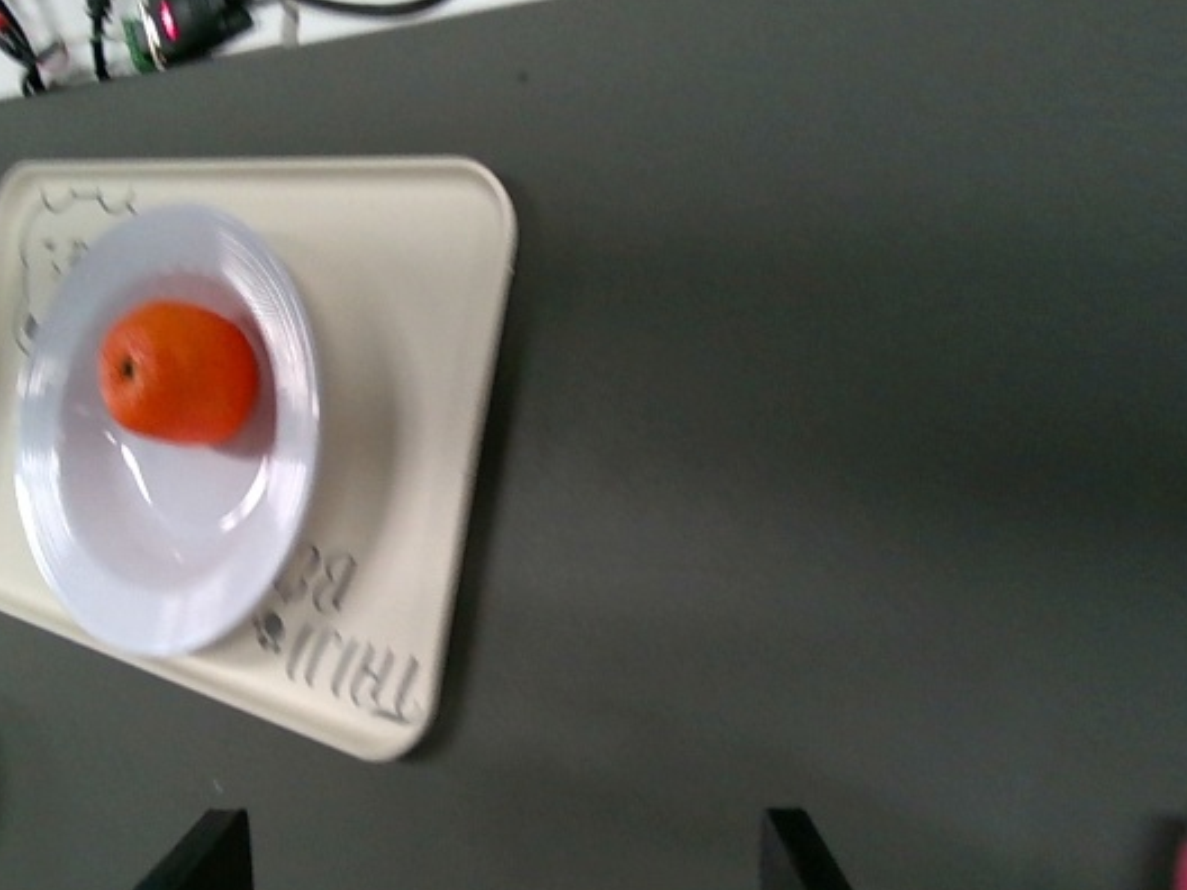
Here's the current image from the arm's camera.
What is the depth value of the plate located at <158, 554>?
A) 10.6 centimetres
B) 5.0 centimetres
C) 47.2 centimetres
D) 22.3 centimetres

C)

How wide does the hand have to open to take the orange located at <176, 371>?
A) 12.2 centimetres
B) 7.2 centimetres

B)

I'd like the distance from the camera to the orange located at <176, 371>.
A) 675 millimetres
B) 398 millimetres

B)

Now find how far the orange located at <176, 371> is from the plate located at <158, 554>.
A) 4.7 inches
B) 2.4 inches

A)

